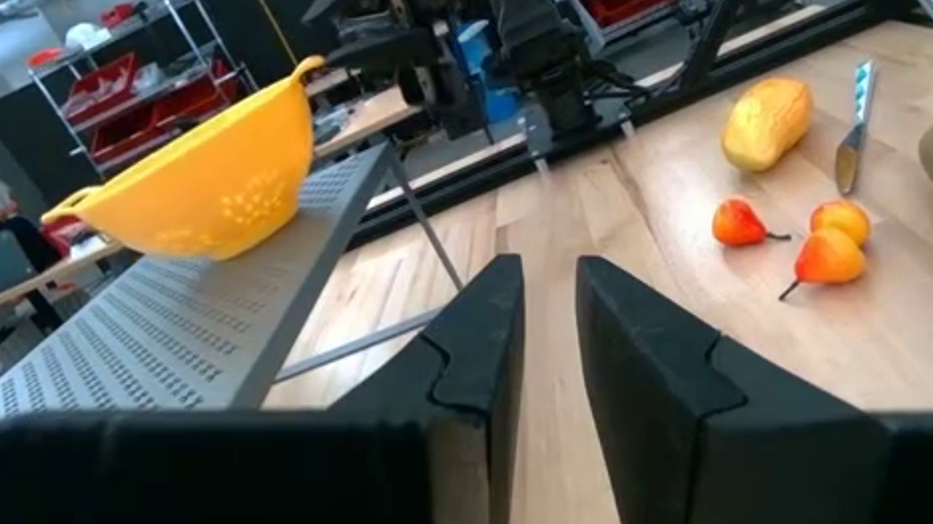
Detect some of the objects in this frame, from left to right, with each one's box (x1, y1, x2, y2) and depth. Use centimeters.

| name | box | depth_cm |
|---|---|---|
| yellow colander | [42, 56, 323, 261] | 35.4 |
| red plastic bin | [64, 54, 138, 124] | 474.0 |
| red plastic bin | [92, 106, 163, 163] | 482.5 |
| red plastic bin | [156, 62, 239, 128] | 482.2 |
| orange pear | [712, 199, 789, 247] | 43.9 |
| yellow papaya | [722, 78, 813, 171] | 51.9 |
| orange pear | [779, 227, 865, 301] | 35.8 |
| orange pear | [809, 199, 871, 245] | 38.0 |
| knife | [835, 62, 875, 195] | 48.1 |

